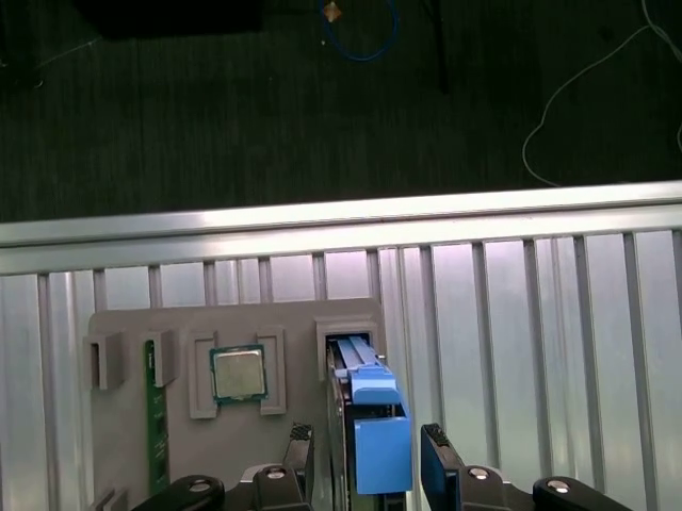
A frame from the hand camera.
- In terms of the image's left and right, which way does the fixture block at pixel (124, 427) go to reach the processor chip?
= right
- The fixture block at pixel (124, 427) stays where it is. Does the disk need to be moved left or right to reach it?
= left
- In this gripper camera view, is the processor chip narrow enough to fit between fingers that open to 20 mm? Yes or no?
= no
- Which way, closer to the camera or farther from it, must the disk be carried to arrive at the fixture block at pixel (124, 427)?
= farther
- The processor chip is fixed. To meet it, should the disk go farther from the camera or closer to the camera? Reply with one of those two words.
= farther
